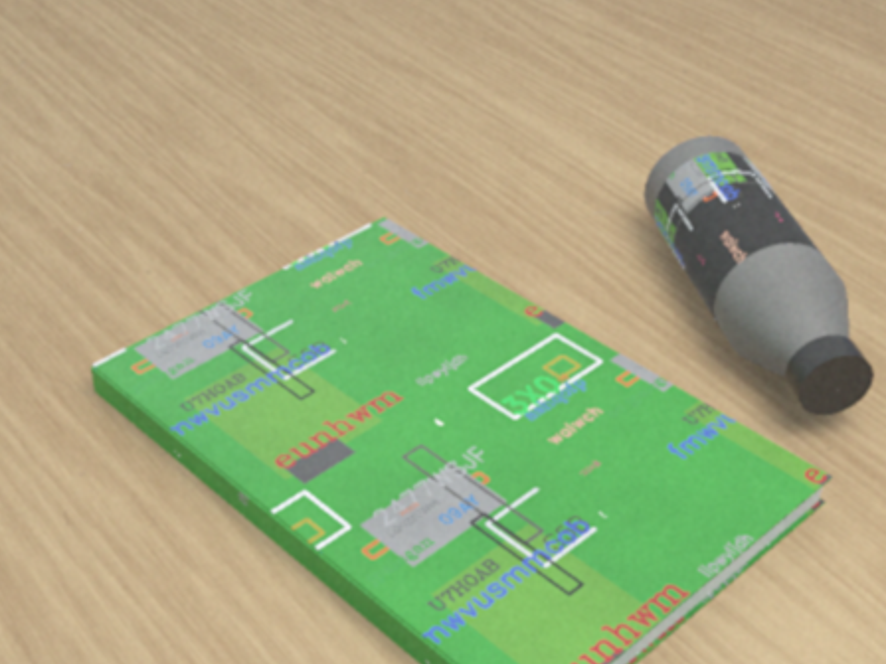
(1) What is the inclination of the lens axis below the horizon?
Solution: about 37 degrees
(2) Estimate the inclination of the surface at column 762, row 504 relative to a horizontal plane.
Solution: about 0 degrees
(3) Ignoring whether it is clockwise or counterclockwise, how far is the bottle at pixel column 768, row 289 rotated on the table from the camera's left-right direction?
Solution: about 78 degrees
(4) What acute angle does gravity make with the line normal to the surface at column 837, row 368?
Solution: about 89 degrees
